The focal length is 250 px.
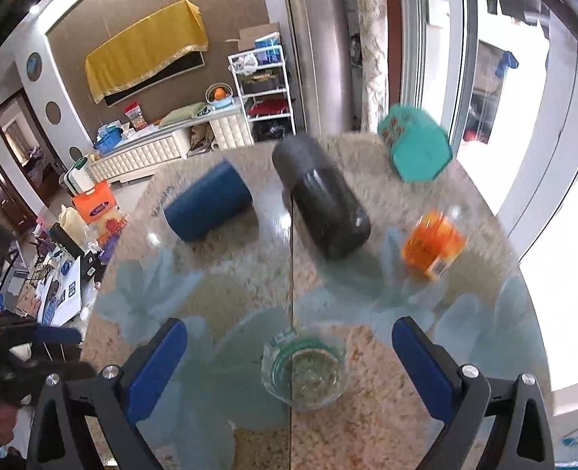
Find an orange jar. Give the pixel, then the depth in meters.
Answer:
(432,245), 0.208 meters

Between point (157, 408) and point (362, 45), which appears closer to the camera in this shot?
point (157, 408)

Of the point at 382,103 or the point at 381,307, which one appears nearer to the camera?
the point at 381,307

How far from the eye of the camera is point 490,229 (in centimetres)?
26.9

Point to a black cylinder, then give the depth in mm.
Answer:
[321, 200], 256 mm

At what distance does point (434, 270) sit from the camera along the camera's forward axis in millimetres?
214

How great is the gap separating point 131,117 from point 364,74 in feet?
6.344

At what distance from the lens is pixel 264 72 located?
1286 mm

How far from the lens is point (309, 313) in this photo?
9.62 inches

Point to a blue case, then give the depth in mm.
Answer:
[209, 202], 307 mm

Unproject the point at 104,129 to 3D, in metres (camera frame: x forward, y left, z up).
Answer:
(1.729, 1.804, 1.062)

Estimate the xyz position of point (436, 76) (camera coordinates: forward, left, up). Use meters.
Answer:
(1.074, -0.908, 1.005)

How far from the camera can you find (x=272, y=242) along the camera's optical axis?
31.1 centimetres

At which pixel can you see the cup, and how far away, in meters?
[304, 367], 0.209 meters

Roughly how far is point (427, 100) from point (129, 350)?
1.794 meters

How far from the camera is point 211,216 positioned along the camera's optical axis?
315 millimetres

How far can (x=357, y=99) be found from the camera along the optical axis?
143.6 centimetres

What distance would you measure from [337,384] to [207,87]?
6.759 ft

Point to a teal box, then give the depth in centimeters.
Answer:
(415, 147), 30.0 centimeters

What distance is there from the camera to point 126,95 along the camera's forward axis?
1.523 meters

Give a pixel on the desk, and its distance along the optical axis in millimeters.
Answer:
[388, 437], 150 millimeters

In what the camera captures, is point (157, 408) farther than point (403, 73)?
No

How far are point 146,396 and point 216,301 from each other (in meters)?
0.208
